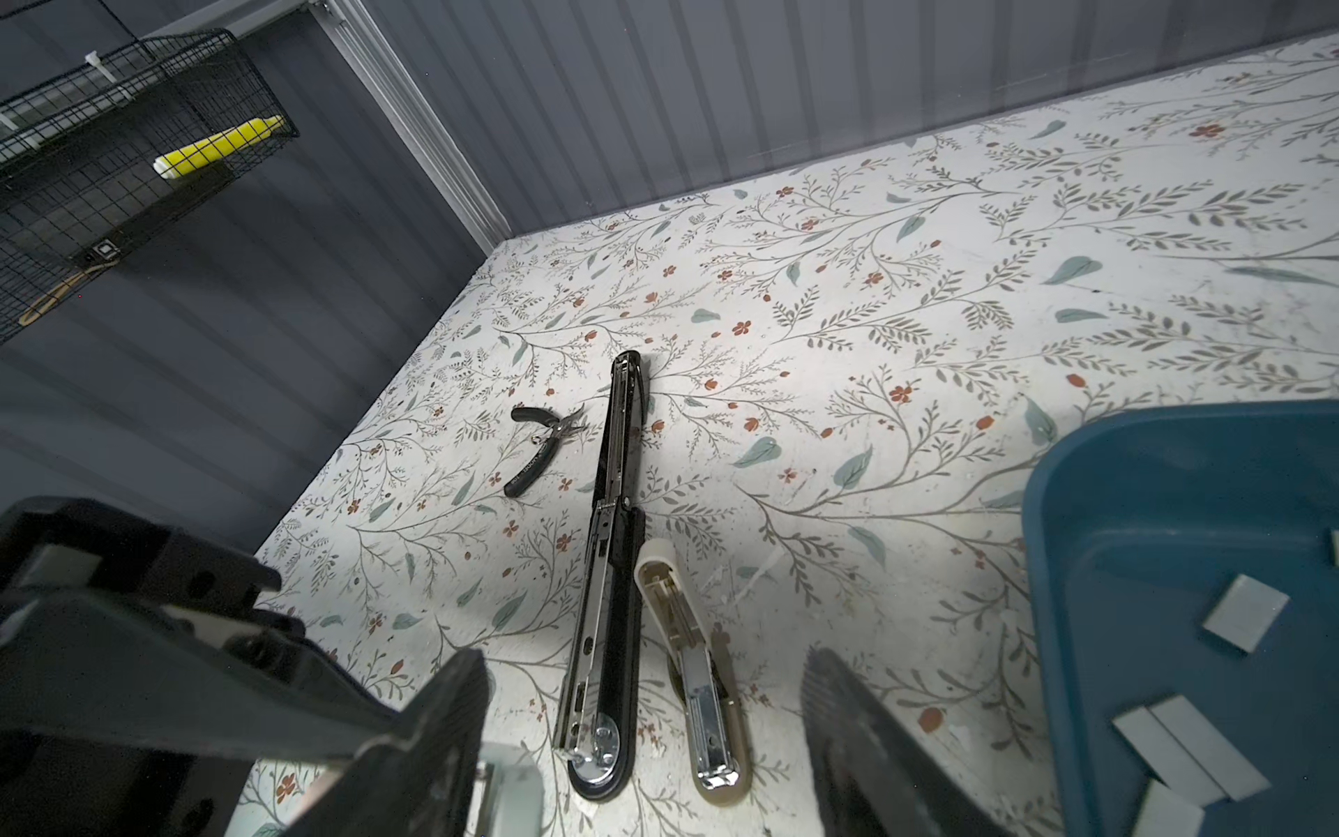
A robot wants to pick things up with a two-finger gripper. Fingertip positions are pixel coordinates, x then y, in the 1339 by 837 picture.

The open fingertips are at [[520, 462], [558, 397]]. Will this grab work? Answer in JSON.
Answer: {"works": true}

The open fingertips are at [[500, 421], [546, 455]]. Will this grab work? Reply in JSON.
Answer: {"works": false, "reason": "finger_hits_object"}

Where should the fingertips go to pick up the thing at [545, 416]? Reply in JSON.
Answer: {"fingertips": [[506, 428], [554, 462]]}

